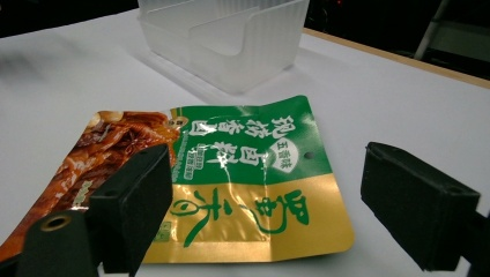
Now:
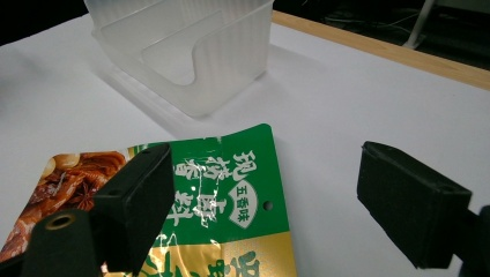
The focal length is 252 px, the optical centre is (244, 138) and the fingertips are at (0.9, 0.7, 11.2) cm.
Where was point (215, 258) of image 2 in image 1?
[261, 196]
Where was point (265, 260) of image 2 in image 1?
[310, 196]
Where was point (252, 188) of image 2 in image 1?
[292, 143]
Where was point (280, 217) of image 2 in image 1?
[321, 163]
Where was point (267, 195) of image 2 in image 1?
[307, 148]
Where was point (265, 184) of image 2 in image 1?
[304, 140]
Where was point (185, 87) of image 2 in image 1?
[230, 58]
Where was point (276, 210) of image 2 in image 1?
[317, 158]
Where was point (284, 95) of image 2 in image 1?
[312, 82]
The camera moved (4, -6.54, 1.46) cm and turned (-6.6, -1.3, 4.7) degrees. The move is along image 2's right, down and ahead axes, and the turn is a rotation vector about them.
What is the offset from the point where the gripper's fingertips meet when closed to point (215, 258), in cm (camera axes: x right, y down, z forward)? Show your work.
Match in image 1: (261, 196)
Lens distortion: small
With the camera's turn undone = (261, 196) rotated by (6.6, 1.3, -4.7) degrees = (270, 164)
Shift in y = 164 − 258 = -94 px
Pixels from centre = 164 − 138 = 26 px
Depth = (focal length × move down − pixels from centre × move ahead) ÷ shift = (252 × (-6.54) − 26 × 1.46) ÷ (-94) = (-1648.08 − 37.96) ÷ (-94) = -1686.04 ÷ (-94) = 17.9 cm
Right of the camera = (x − centre x) × depth ÷ focal length = (215 − 244) × 17.9 ÷ 252 = -2.1 cm
Down from the camera = (y − centre y) × depth ÷ focal length = (258 − 138) × 17.9 ÷ 252 = 8.5 cm
From the fingertips = (right, down, depth) − fingertips = (-2.1, 8.5, 17.9) − (0.9, 0.7, 11.2) = (-3.0, 7.8, 6.7) cm
Between the fingers? no
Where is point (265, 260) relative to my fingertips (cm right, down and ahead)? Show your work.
Match in image 1: (310, 196)
Lens distortion: small
With the camera's turn undone = (310, 196) rotated by (6.6, 1.3, -4.7) degrees = (318, 161)
Shift in y = 161 − 260 = -99 px
Pixels from centre = 161 − 138 = 23 px
Depth = (focal length × move down − pixels from centre × move ahead) ÷ shift = (252 × (-6.54) − 23 × 1.46) ÷ (-99) = (-1648.08 − 33.58) ÷ (-99) = -1681.66 ÷ (-99) = 17.0 cm
Right of the camera = (x − centre x) × depth ÷ focal length = (265 − 244) × 17.0 ÷ 252 = 1.4 cm
Down from the camera = (y − centre y) × depth ÷ focal length = (260 − 138) × 17.0 ÷ 252 = 8.2 cm
From the fingertips = (right, down, depth) − fingertips = (1.4, 8.2, 17.0) − (0.9, 0.7, 11.2) = (0.5, 7.5, 5.8) cm
Between the fingers? no
